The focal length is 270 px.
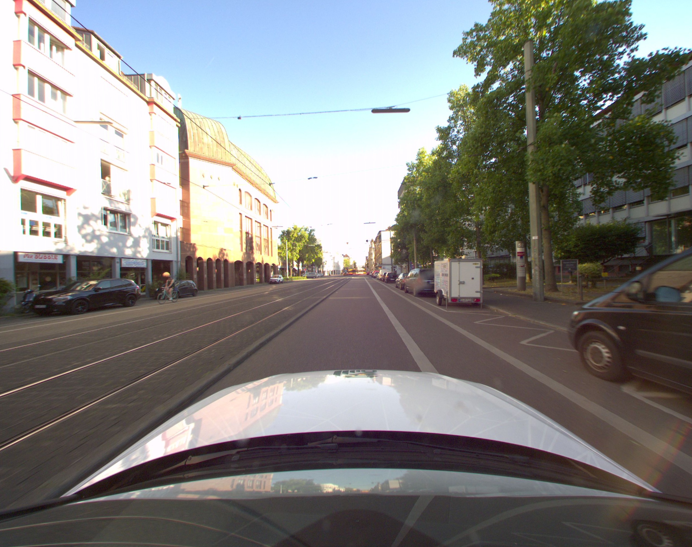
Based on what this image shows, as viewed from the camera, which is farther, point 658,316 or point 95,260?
point 95,260

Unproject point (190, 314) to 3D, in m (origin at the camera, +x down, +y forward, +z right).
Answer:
(1.58, 10.66, -6.11)

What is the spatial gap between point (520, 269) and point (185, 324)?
16.0m

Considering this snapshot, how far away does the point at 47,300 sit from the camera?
13045 millimetres

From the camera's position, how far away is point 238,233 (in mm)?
37344

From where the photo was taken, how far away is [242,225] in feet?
127

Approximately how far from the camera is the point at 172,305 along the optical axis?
639 inches

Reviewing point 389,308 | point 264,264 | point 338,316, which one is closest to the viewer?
point 338,316

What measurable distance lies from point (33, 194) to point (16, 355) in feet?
47.3

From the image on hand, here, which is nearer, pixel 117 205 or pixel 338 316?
pixel 338 316

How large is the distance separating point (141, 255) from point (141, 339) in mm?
18443

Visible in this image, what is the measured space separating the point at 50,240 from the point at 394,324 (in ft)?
64.2

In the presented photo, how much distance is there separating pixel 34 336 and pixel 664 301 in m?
13.9

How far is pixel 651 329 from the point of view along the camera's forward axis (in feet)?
9.82

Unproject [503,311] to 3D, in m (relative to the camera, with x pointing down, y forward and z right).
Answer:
(1.38, 9.71, 5.84)

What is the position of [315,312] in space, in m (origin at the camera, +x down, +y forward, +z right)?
(1.48, 10.26, -1.16)

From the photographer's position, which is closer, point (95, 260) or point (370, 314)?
point (370, 314)

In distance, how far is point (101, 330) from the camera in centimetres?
792

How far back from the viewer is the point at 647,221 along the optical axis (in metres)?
20.7

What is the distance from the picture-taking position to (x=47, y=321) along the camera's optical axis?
11929mm

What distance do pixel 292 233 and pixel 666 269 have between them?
75.7m

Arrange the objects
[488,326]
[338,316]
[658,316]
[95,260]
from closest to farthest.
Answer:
[658,316] → [488,326] → [338,316] → [95,260]

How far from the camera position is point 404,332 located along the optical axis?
6632 millimetres
